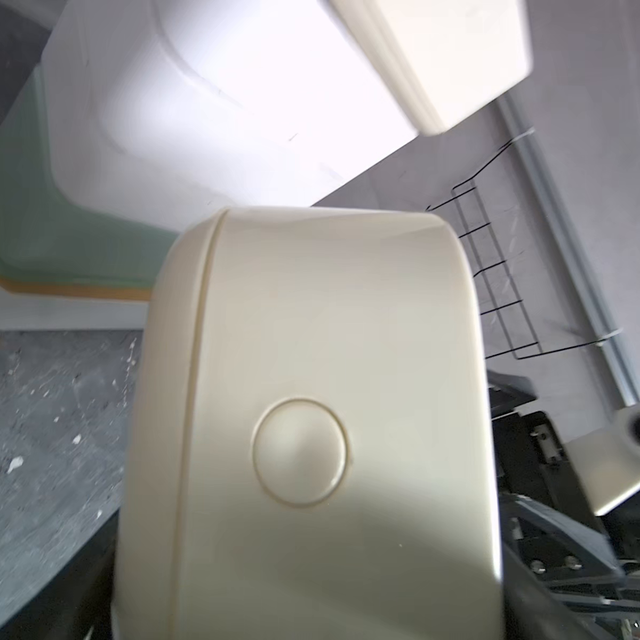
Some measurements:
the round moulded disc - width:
0.016 metres
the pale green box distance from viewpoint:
0.245 metres
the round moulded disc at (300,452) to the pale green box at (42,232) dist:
0.264 metres
